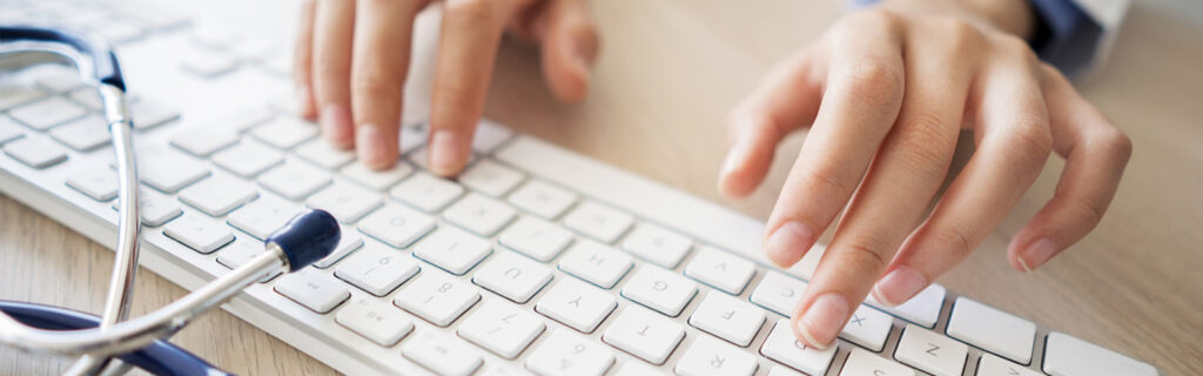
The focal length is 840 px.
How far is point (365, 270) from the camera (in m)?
0.18
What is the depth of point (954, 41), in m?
0.22
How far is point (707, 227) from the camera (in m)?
0.21
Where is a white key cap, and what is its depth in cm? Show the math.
Location: (502, 328)
Endpoints: (459, 326), (542, 330)
Apparent size = √((542 − 459)² + (330 − 326)²) = 83 px
True size ≈ 1.6 cm
Depth = focal length × true size ÷ apparent size = 840 × 1.6 ÷ 83 = 16.2 cm
